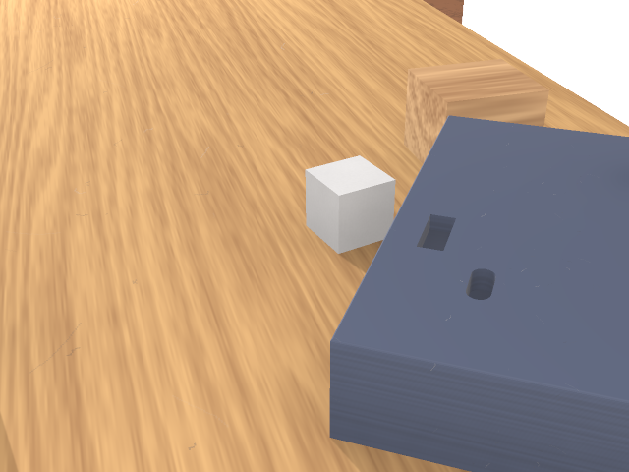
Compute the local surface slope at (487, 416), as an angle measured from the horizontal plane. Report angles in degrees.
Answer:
90
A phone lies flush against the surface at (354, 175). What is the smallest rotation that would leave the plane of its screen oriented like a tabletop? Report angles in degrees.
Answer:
0
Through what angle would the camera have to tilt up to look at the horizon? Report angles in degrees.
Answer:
31
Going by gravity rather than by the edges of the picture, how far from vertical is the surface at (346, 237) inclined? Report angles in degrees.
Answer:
0
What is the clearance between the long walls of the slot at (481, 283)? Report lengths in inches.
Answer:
0.3
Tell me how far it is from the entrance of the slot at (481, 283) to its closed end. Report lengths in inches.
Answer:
0.3
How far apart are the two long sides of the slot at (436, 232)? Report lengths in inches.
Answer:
0.3
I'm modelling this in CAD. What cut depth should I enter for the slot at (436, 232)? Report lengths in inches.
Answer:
0.2
